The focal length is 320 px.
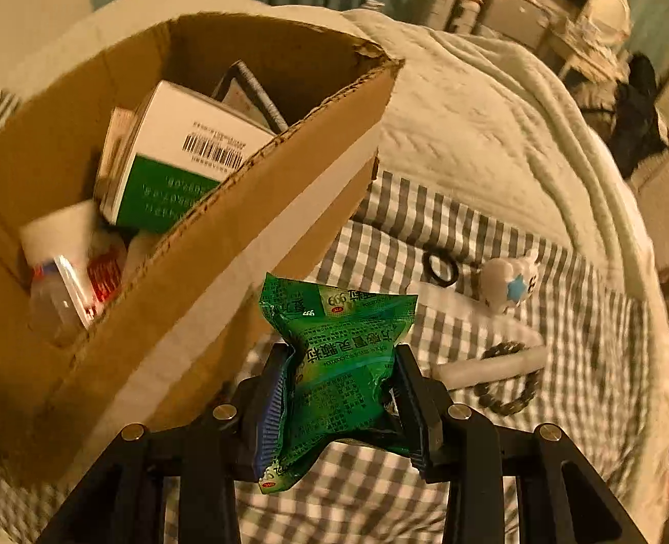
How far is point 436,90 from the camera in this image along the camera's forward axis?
0.394m

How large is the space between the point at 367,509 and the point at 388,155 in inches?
12.42

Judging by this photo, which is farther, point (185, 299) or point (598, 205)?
point (598, 205)

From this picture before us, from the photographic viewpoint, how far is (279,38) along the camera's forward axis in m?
0.164

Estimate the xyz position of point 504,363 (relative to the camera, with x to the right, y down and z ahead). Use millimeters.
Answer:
(140, 76, 225)

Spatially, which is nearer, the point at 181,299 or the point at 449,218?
the point at 181,299

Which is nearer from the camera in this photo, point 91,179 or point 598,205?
point 91,179

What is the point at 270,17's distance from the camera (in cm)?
15.6

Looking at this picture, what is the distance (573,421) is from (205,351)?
31.3 centimetres

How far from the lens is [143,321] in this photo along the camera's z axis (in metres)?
0.083

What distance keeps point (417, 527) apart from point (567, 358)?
22.6cm

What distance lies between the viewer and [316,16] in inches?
18.46

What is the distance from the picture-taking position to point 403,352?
0.107 metres

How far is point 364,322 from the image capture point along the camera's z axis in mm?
117

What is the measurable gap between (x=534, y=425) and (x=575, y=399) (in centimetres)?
6.8

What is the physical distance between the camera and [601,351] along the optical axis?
0.263 m

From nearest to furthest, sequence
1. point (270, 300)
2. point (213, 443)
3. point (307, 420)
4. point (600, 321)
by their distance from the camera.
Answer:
point (213, 443)
point (307, 420)
point (270, 300)
point (600, 321)

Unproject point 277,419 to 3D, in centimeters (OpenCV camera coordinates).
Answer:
(-1.7, 4.4, 8.7)

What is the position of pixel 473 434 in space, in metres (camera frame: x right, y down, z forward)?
(0.034, 0.040, 0.065)

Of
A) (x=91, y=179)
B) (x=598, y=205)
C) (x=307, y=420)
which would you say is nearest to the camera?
(x=307, y=420)

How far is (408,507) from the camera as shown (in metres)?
0.172

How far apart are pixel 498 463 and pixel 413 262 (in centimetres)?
23.8

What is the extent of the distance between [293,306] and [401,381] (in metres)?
0.051
